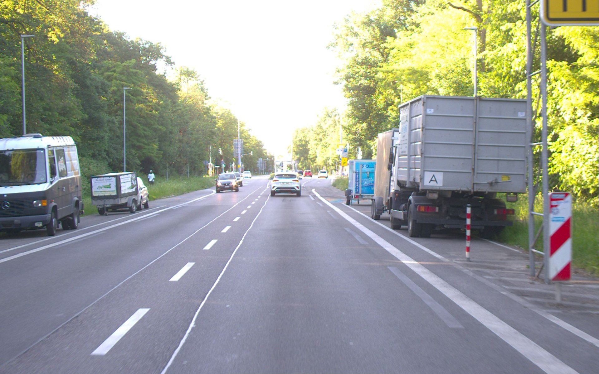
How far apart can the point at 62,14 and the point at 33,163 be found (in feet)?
92.8

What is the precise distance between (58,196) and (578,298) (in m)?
17.3

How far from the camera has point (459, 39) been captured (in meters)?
75.7

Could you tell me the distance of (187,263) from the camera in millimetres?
17624

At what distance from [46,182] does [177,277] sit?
44.5 feet

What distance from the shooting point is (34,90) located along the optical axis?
52439 mm

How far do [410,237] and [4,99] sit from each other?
105ft

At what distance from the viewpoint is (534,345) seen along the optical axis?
31.2 ft

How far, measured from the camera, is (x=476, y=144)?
23.2 metres

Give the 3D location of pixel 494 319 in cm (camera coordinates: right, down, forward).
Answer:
(205, 141, 1110)

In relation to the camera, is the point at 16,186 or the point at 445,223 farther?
the point at 16,186

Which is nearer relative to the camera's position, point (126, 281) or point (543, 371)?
point (543, 371)

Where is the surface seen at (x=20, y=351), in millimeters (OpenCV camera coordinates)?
(-2378, 1433, 9184)

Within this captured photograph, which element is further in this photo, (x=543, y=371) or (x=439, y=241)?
(x=439, y=241)

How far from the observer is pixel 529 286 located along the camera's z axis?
14.5 m

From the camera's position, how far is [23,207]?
27302 mm

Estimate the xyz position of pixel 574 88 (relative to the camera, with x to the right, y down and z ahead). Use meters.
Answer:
(9.69, -3.31, 37.41)

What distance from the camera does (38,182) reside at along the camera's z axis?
1095 inches

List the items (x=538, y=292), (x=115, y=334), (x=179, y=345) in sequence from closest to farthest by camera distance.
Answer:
(x=179, y=345)
(x=115, y=334)
(x=538, y=292)

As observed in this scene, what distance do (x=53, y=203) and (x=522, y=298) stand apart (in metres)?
16.9

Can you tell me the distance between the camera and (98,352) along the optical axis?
29.3 feet

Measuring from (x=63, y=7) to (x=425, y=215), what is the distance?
3692 cm

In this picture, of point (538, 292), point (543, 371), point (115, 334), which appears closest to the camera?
point (543, 371)
